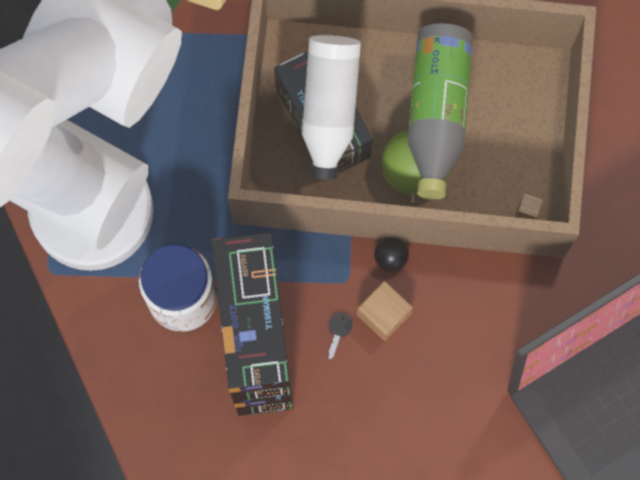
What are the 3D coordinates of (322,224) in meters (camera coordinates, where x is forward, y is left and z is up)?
(2.012, -0.003, 0.017)

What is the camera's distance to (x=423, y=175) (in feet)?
6.37

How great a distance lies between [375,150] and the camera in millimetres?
2072

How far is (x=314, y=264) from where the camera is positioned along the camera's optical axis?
2.04 meters

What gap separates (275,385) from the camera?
1809mm

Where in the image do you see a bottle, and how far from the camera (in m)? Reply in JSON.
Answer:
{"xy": [330, 101], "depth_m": 1.925}

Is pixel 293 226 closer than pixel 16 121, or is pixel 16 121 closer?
pixel 16 121

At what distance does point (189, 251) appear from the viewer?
75.55 inches

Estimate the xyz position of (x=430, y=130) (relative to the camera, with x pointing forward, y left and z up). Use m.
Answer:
(1.934, -0.119, 0.118)

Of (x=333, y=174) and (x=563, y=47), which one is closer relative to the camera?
(x=333, y=174)

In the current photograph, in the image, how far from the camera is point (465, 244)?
6.672 ft

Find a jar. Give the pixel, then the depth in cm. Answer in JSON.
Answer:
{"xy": [178, 287], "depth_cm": 191.0}

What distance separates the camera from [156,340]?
6.650 feet

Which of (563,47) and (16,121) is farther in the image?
(563,47)

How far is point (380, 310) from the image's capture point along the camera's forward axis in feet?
6.53

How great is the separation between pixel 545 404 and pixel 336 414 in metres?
0.23

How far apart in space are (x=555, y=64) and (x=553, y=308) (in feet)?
0.95

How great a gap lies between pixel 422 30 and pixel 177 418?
51.1 cm

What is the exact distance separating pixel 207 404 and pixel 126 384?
3.70 inches
